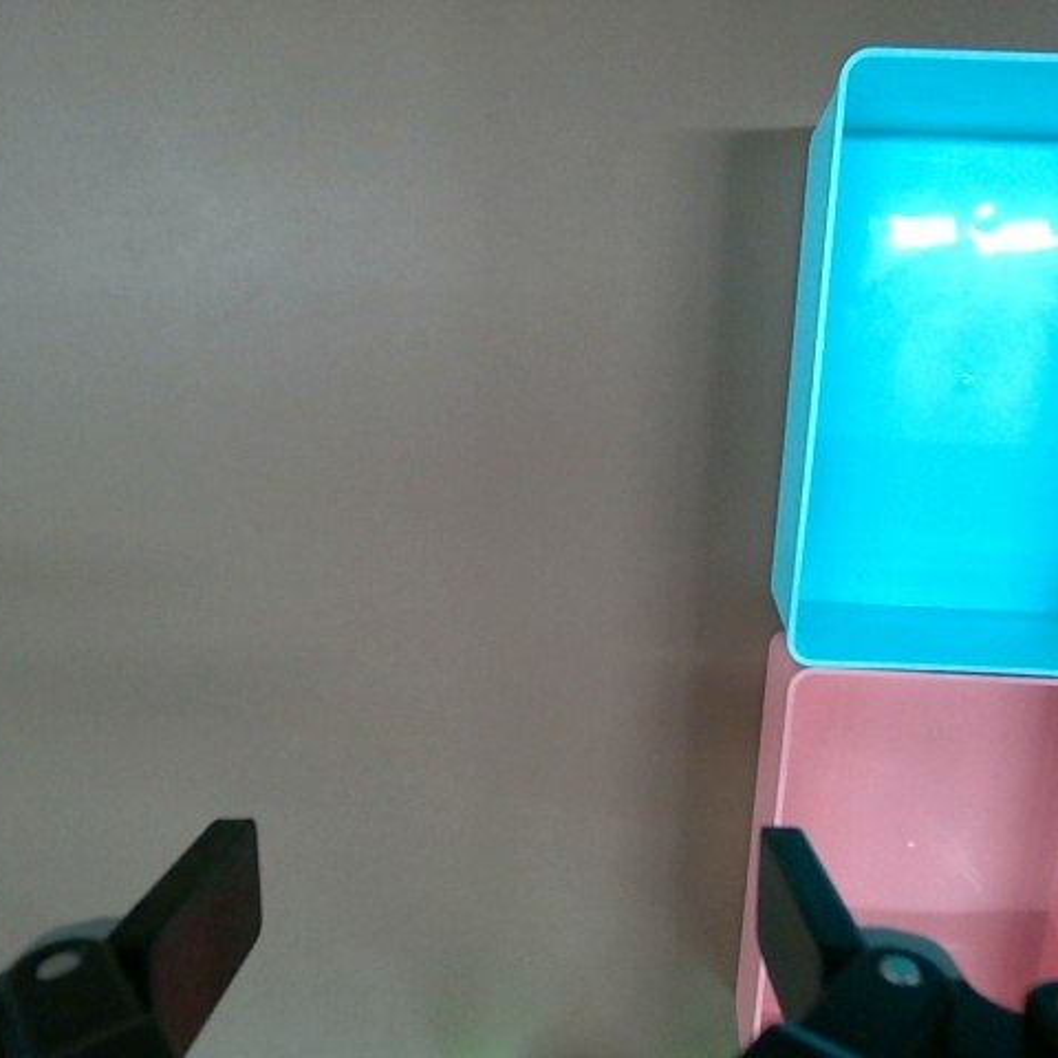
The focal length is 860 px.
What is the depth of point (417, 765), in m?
0.600
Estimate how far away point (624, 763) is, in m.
0.595
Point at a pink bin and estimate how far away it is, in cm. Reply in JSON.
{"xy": [999, 816], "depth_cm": 59.4}
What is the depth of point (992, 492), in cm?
55.2
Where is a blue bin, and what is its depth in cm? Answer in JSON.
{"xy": [1034, 347], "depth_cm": 53.3}
